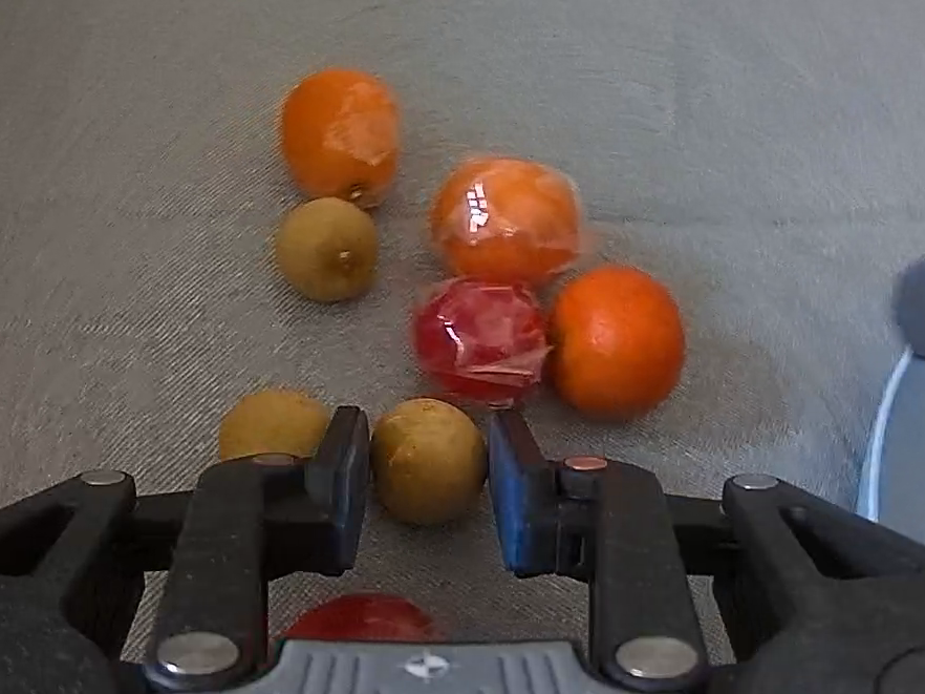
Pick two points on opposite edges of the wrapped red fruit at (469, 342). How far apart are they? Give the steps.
Real size ≈ 3.2 cm
Edge pixels: (413, 335), (547, 352)
Size in the image = √((547 - 413)² + (352 - 335)²) = 135 px
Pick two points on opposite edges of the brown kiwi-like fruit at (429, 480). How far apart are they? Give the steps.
Real size ≈ 2.5 cm
Edge pixels: (429, 398), (429, 527)
Size in the image = 527 - 398 = 129 px
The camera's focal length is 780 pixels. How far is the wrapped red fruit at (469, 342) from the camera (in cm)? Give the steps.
Depth = focal length · real size / size in the image = 780 · 3.2 / 135 = 18.5 cm
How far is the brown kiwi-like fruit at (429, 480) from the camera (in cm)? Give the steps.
Depth = focal length · real size / size in the image = 780 · 2.5 / 129 = 15.1 cm
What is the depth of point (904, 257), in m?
0.265
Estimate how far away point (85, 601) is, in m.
0.070
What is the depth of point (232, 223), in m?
0.214
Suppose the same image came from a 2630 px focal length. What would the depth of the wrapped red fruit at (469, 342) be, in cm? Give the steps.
Depth = focal length · real size / size in the image = 2630 · 3.2 / 135 = 62.3 cm
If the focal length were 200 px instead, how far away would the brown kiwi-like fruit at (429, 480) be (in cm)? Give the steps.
Depth = focal length · real size / size in the image = 200 · 2.5 / 129 = 3.9 cm
